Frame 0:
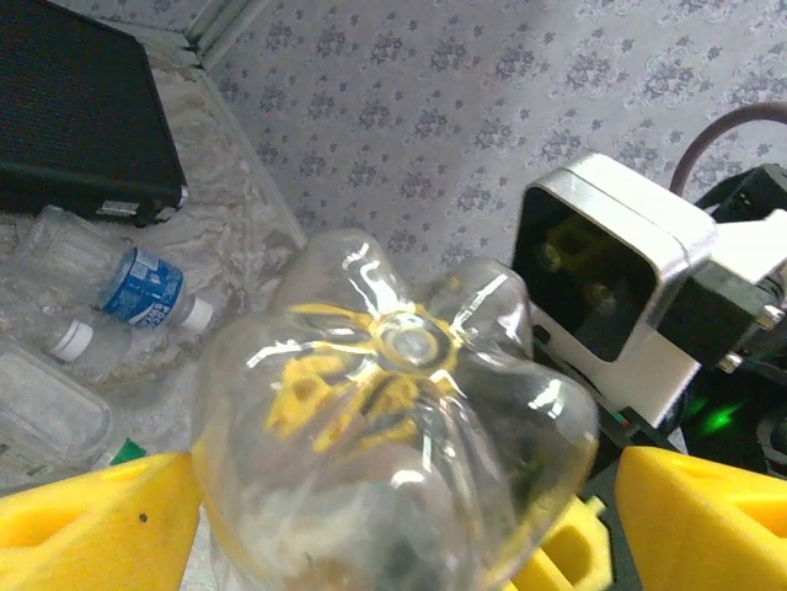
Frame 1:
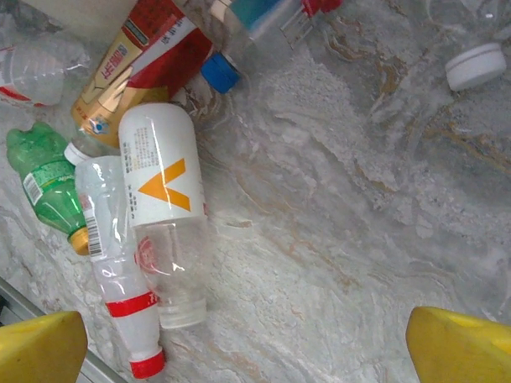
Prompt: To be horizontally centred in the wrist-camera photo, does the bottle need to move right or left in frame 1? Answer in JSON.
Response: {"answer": "right"}

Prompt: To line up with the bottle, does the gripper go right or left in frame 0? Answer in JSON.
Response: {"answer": "left"}

